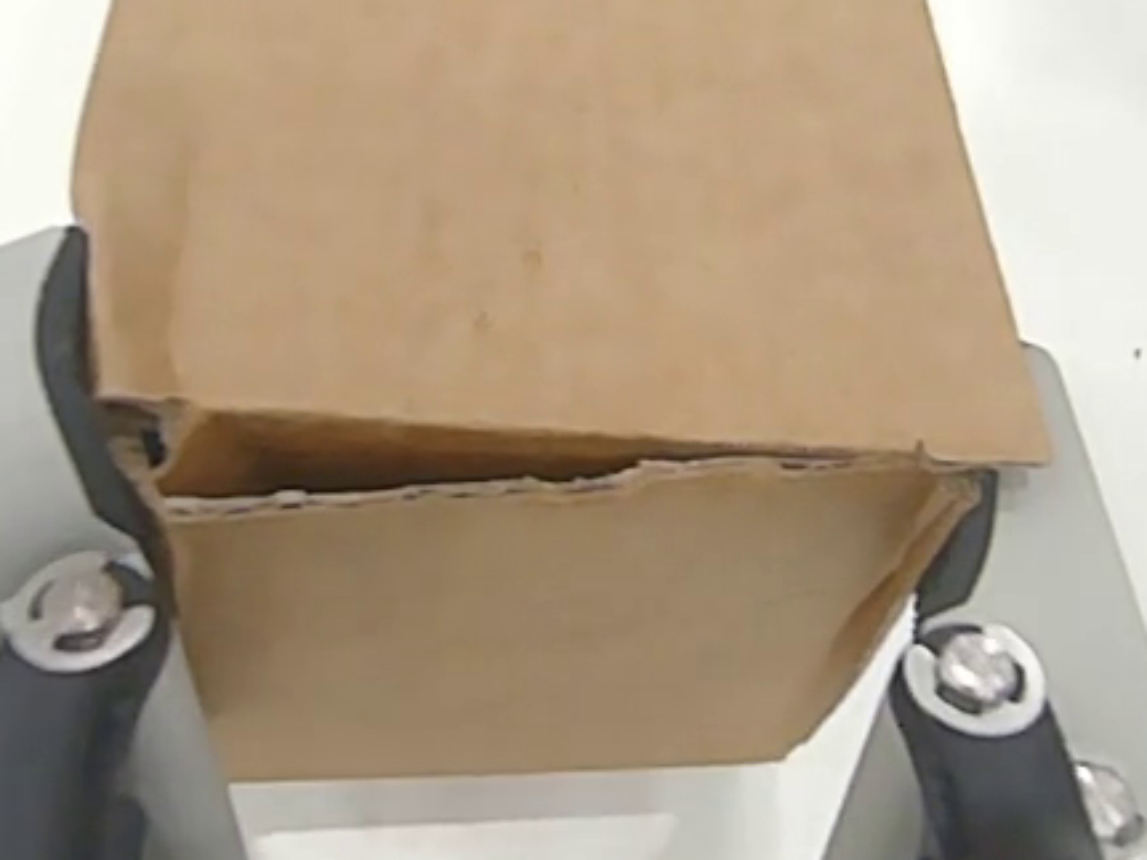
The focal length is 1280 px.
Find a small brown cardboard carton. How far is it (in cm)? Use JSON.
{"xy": [562, 344], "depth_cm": 10.4}
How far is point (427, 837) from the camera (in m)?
0.19
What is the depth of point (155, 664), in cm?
8.7
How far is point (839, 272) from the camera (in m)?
0.11
